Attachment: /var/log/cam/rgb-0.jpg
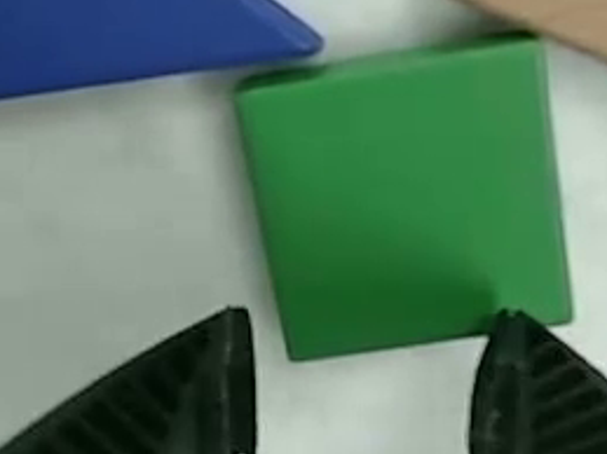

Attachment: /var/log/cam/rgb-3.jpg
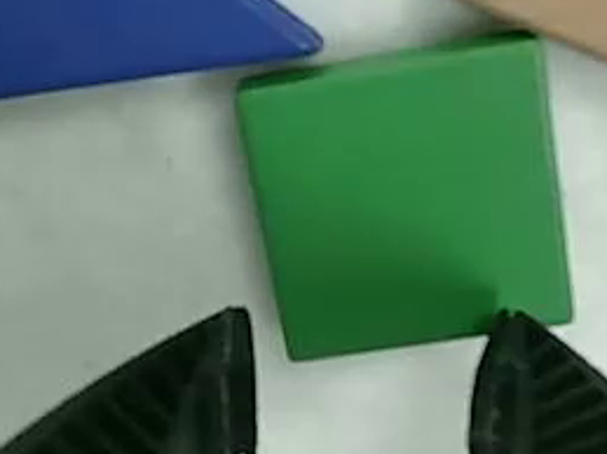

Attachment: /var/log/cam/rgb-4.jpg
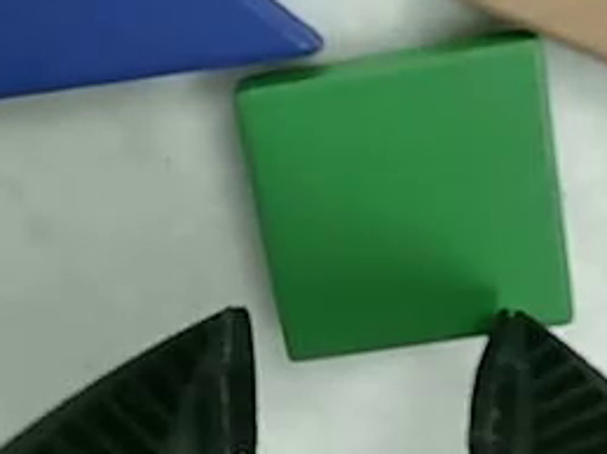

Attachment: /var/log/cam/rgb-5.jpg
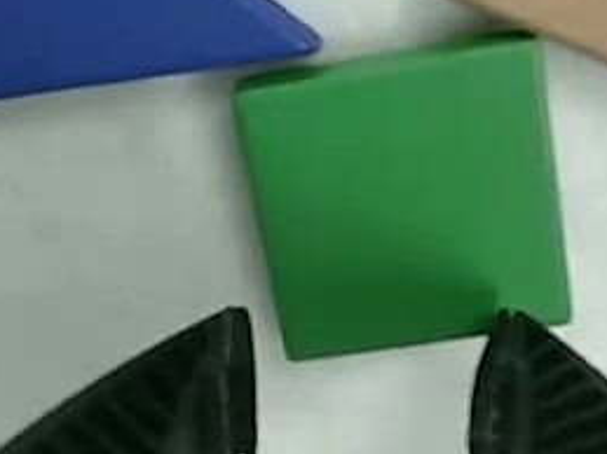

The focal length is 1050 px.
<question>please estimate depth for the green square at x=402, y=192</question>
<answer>I'd estimate 122 mm.</answer>
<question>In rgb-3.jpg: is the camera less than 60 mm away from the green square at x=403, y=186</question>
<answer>no</answer>
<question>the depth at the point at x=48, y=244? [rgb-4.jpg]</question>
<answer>138 mm or so.</answer>
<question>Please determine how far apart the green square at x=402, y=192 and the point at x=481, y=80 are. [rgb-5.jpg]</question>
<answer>Just about 16 mm.</answer>
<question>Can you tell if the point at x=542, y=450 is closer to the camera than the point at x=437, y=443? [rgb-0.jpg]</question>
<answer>yes</answer>
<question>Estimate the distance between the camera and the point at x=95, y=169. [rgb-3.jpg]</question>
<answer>Looks like 133 mm.</answer>
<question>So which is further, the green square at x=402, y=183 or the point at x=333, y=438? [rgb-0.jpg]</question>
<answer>The more distant is the point at x=333, y=438.</answer>
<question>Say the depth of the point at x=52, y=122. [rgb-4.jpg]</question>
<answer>It's roughly 132 mm from the lens.</answer>
